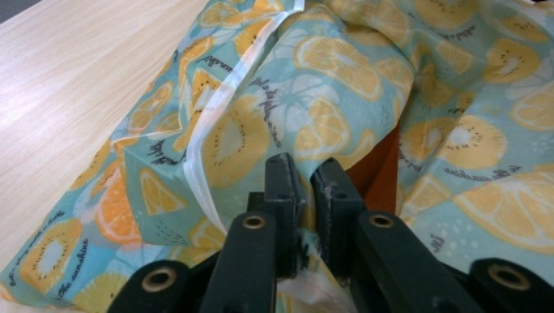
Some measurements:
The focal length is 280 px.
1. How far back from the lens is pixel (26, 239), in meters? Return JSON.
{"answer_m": 0.198}
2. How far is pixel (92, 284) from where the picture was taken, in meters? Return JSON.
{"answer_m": 0.147}
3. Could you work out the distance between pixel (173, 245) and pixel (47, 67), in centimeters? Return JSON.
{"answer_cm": 24.7}
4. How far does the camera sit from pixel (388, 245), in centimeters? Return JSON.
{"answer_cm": 5.9}
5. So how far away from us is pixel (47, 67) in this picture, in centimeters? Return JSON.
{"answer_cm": 26.7}
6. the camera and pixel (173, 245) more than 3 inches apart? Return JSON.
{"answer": true}
